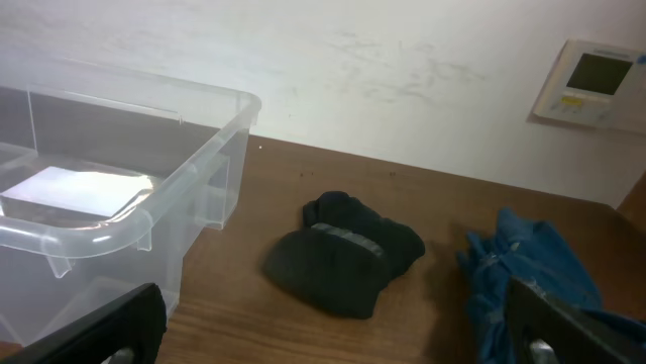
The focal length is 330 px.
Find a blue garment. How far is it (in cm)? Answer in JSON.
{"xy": [526, 253], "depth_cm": 34.4}
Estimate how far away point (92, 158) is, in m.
0.417
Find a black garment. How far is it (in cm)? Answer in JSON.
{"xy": [326, 263], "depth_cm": 30.0}
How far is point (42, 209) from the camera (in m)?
0.343
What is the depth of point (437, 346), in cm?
29.0
